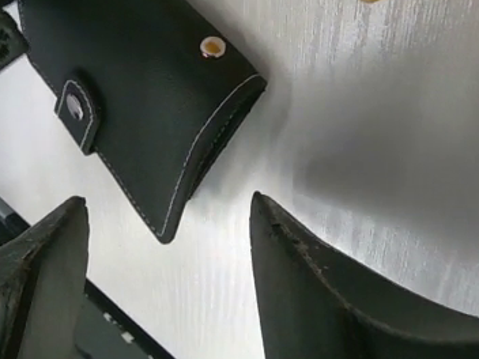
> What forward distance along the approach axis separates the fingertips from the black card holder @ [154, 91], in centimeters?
2.7
